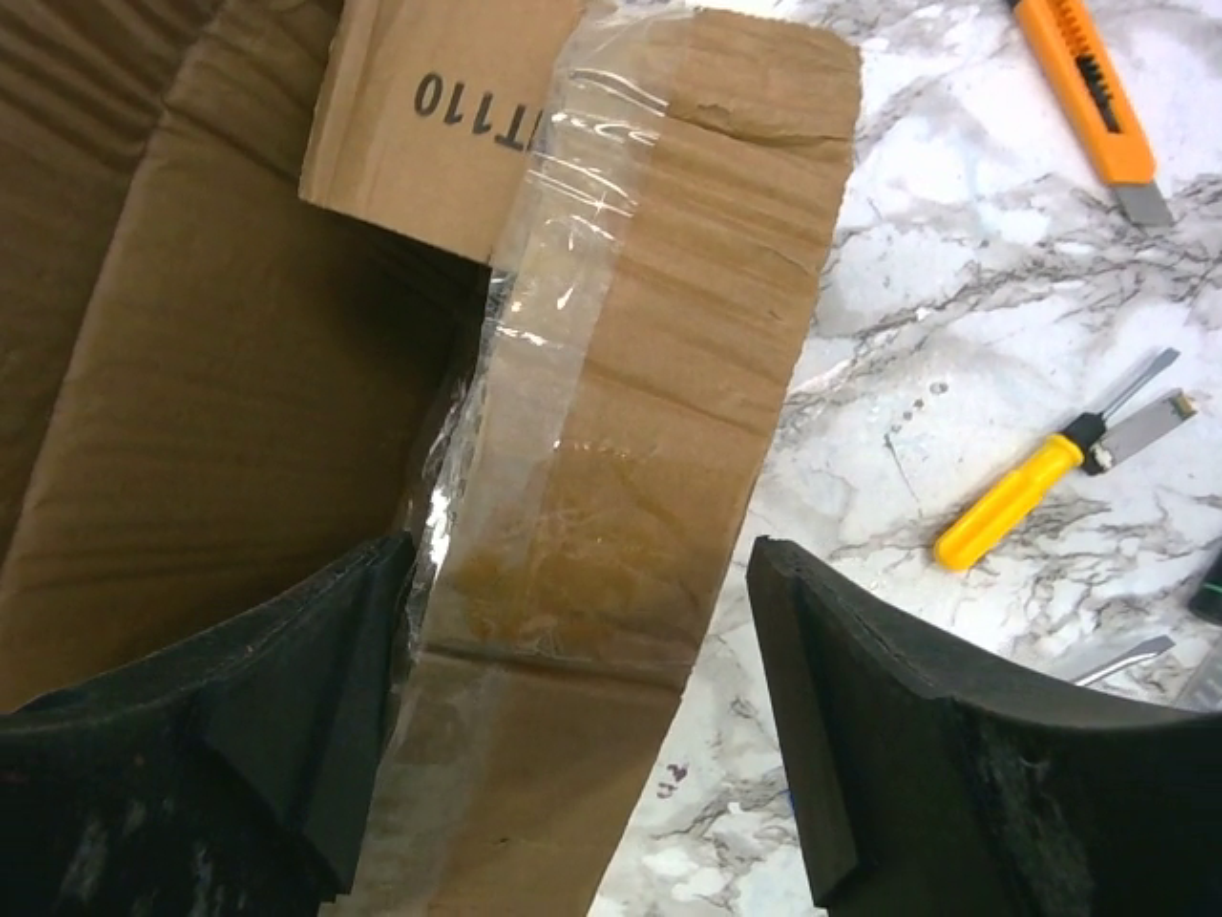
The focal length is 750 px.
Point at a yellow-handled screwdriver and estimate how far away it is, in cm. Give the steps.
Location: (1016, 495)
Edge pixels: (941, 564), (1173, 350)
Span in pixels = √((1173 - 941)² + (564 - 350)²) = 316 px
True span ≈ 15.3 cm
Depth = focal length · true span / span in pixels = 750 · 15.3 / 316 = 36.3 cm
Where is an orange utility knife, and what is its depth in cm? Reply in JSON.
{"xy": [1089, 113], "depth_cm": 35.2}
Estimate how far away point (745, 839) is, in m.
0.374
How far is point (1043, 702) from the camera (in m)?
0.072
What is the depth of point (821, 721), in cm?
11.4
